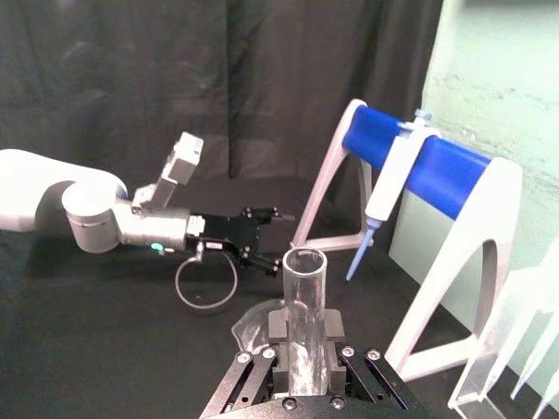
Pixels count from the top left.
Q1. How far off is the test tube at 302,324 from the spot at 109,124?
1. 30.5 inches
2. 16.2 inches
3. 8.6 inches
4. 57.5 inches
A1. 1.

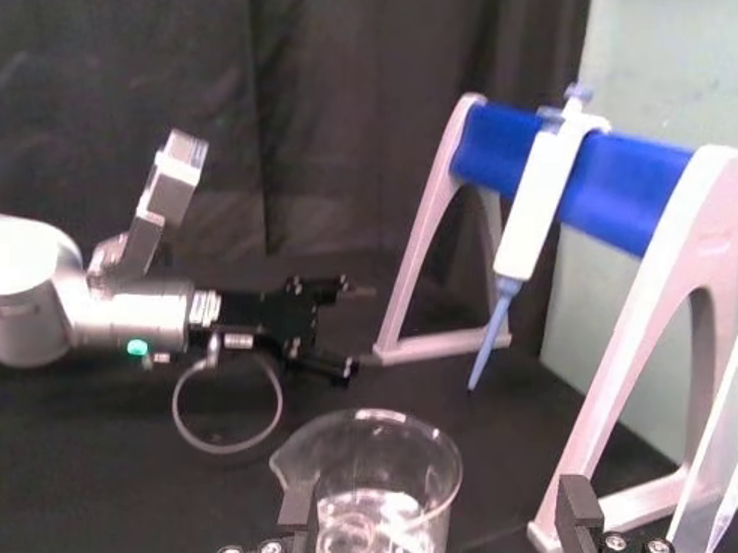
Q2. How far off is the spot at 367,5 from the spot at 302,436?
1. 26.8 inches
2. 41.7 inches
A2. 1.

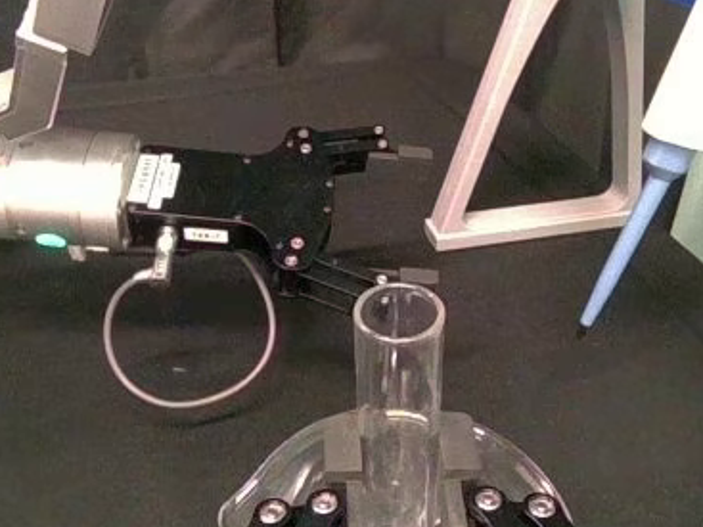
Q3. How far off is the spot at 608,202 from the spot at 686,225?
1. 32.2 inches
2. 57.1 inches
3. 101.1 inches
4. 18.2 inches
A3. 4.

